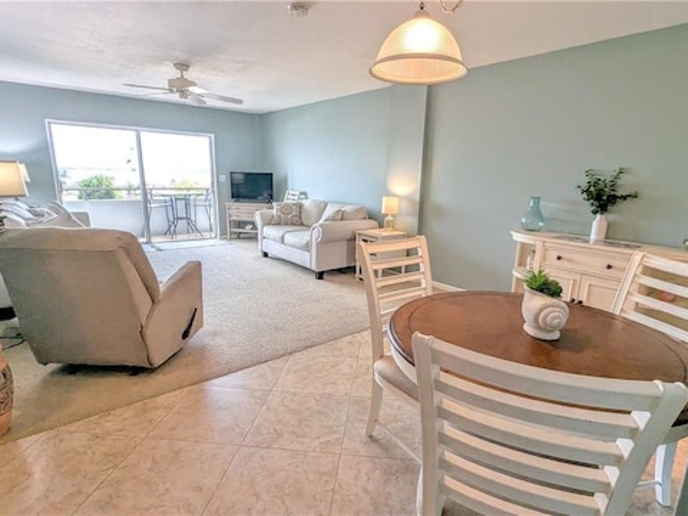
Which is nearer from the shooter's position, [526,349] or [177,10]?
[526,349]

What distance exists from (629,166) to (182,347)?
367 cm

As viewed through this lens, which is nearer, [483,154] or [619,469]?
[619,469]

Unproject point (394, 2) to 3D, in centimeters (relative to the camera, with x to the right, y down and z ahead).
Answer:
(33, -165, 238)

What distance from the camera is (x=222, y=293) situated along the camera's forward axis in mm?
4072

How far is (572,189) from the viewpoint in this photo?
317 centimetres

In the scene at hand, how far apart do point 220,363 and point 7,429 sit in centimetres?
107

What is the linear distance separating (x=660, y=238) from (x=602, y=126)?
984 mm

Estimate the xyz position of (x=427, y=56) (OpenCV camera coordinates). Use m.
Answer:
(0.32, -0.76, 1.38)

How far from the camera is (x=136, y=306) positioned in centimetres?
215

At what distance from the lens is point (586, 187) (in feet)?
9.95

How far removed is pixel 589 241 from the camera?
9.45ft

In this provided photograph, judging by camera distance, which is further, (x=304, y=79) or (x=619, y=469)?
(x=304, y=79)

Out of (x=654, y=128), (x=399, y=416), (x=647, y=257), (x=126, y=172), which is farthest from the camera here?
(x=126, y=172)

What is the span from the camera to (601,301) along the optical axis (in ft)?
8.93

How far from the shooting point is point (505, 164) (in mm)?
3593

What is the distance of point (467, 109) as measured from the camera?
152 inches

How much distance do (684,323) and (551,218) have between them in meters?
1.24

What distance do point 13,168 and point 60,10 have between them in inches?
47.7

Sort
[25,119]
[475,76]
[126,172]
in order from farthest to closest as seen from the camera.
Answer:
[126,172], [25,119], [475,76]

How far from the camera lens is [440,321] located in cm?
138

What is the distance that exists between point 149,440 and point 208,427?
27 centimetres

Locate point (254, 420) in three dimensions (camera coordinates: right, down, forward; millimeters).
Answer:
(-473, 867, 1989)
